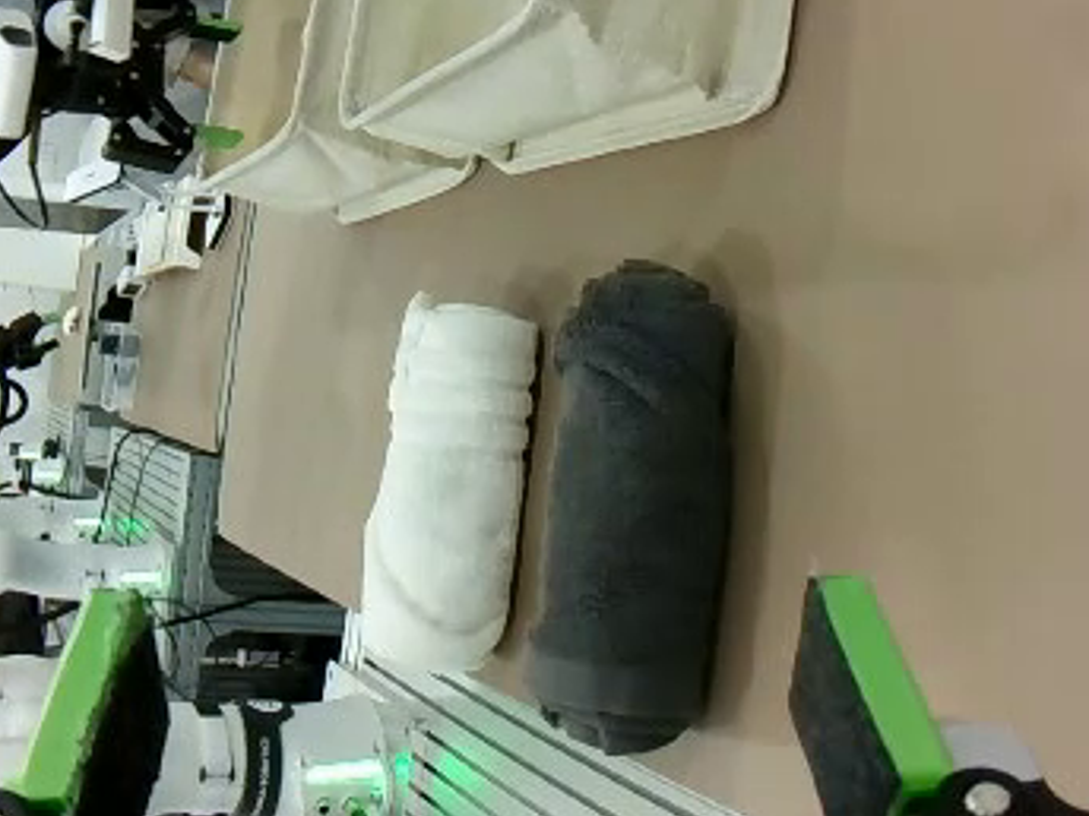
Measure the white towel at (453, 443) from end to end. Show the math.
True size ≈ 20.5 cm
Endpoints: (423, 669), (472, 308)
Size in the image = √((472 - 423)² + (669 - 308)²) = 364 px
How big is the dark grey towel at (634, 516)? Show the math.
True size ≈ 21.4 cm
Endpoints: (614, 751), (657, 266)
Size in the image = √((657 - 614)² + (751 - 266)²) = 487 px
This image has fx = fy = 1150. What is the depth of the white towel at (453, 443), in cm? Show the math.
Distance from the camera = focal length · true size / size in the image = 1150 · 20.5 / 364 = 64.8 cm
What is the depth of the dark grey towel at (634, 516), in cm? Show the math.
Distance from the camera = focal length · true size / size in the image = 1150 · 21.4 / 487 = 50.5 cm
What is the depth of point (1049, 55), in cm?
38.0
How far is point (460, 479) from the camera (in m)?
0.626
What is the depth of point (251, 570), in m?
2.202
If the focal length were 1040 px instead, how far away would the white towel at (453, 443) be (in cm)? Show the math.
Distance from the camera = focal length · true size / size in the image = 1040 · 20.5 / 364 = 58.6 cm
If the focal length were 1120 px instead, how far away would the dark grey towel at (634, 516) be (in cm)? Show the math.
Distance from the camera = focal length · true size / size in the image = 1120 · 21.4 / 487 = 49.2 cm
